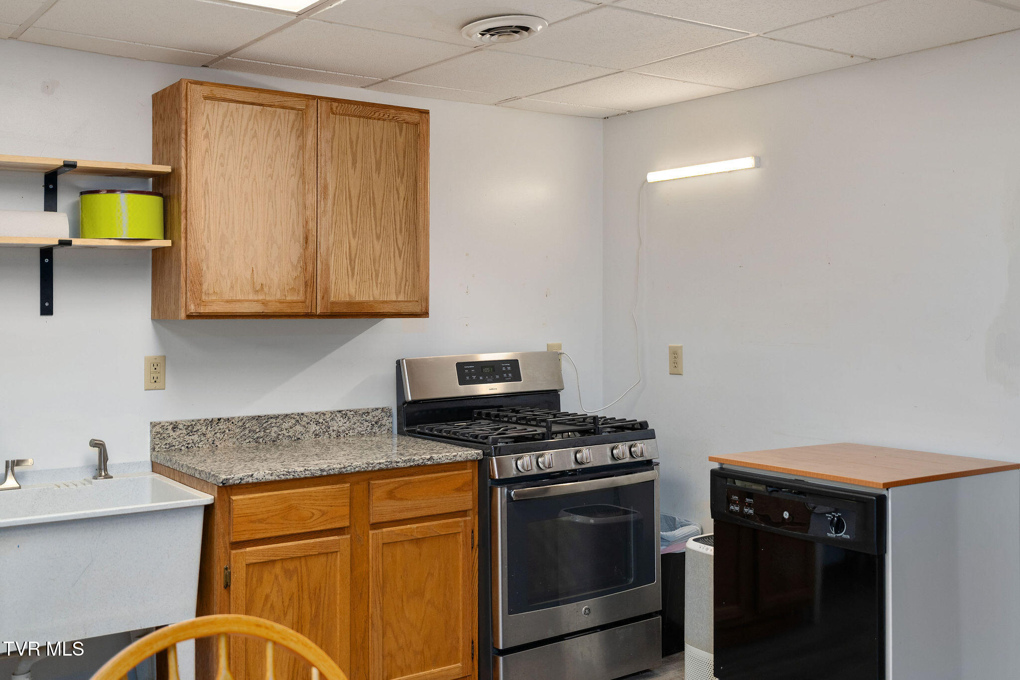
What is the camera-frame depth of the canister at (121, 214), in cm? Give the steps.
Edges: (80, 214), (163, 214)
Physical size across the view ≈ 26.9 cm
Size in the image = 163 − 80 = 83 px
Focal length ≈ 990 px
Distance from the camera = focal length × physical size ÷ size in the image = 990 × 26.9 ÷ 83 = 320.9 cm
